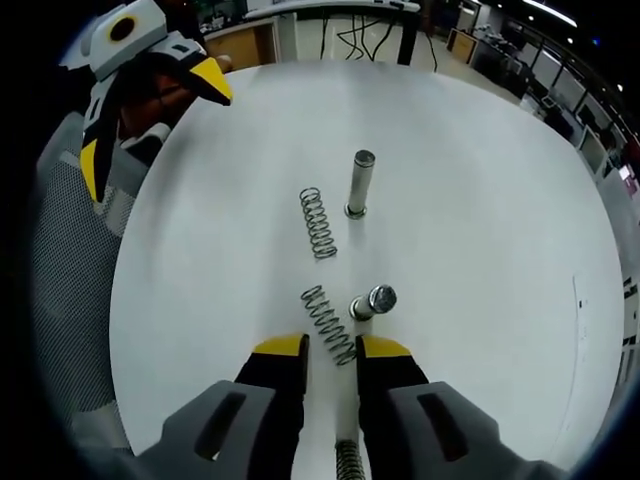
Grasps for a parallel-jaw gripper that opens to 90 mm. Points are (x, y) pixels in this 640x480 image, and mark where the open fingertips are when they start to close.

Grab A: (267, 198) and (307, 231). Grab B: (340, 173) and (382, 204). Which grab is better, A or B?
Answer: B

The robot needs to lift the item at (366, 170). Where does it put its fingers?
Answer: [[326, 177], [391, 203]]

